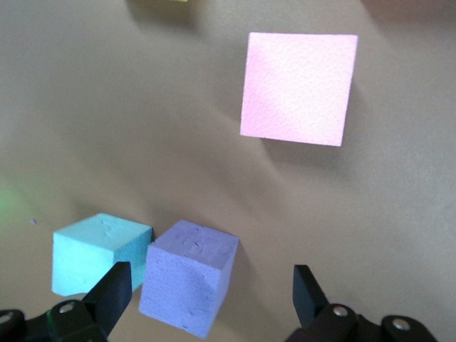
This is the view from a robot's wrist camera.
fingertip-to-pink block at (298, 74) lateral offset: Right: 48 mm.
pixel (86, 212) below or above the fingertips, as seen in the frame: Above.
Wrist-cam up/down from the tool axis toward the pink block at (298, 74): Up.
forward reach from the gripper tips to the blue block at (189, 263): 34 mm.
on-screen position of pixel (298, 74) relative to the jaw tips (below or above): Above.
